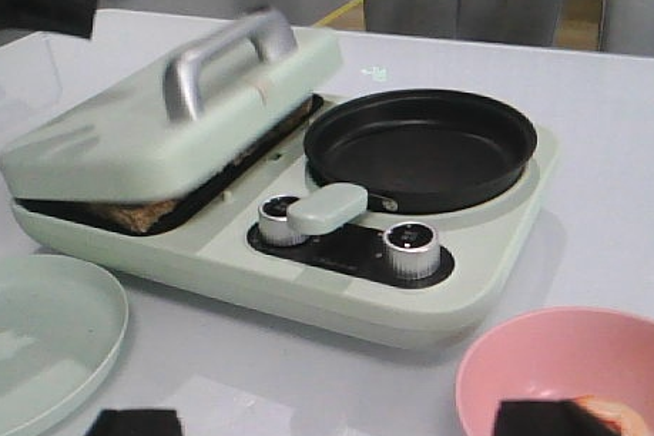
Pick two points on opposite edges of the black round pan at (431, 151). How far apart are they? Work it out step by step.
Actual size ~ 15.6 cm
Edges: (305, 151), (533, 151)
Size in pixels = 533 - 305 = 228 px
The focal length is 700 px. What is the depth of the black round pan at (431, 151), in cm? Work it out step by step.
Distance = focal length * actual size / size in pixels = 700 * 15.6 / 228 = 47.9 cm
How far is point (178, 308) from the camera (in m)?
0.487
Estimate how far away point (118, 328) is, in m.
0.457
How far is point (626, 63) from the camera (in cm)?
78.9
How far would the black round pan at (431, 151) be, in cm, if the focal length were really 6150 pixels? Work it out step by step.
Distance = focal length * actual size / size in pixels = 6150 * 15.6 / 228 = 420.8 cm
